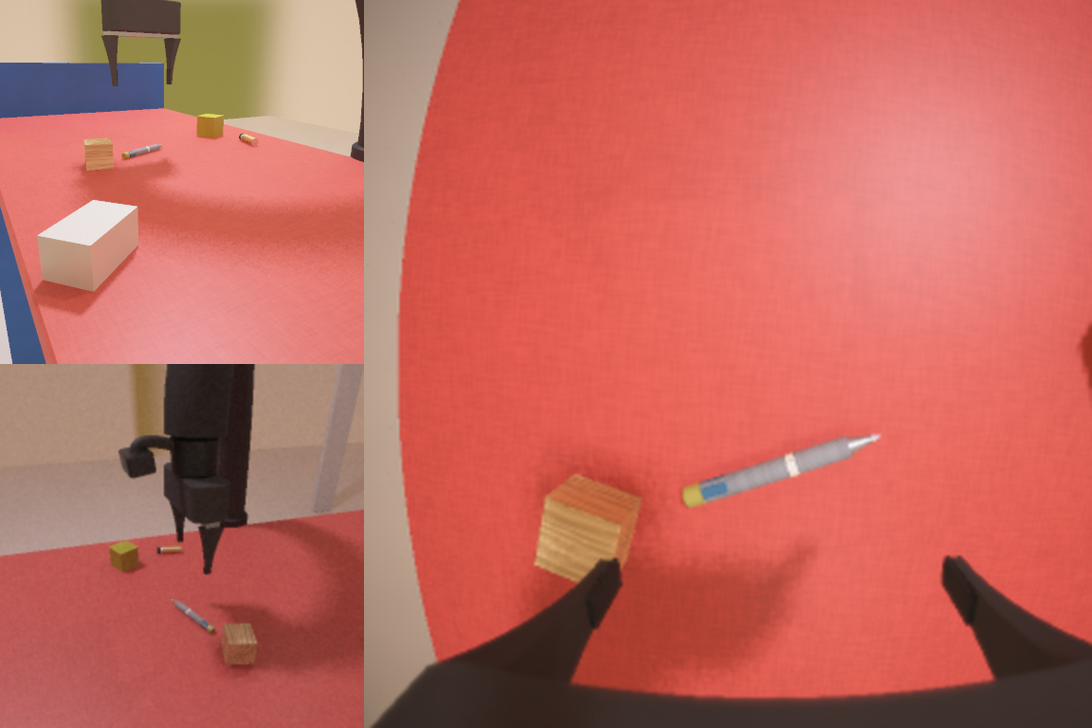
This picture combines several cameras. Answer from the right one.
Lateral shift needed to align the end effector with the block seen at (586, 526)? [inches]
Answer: 3 in left, approximately.
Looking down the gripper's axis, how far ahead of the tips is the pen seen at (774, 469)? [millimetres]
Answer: The pen seen at (774, 469) is 98 mm ahead.
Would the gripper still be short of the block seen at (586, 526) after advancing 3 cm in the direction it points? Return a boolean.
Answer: True
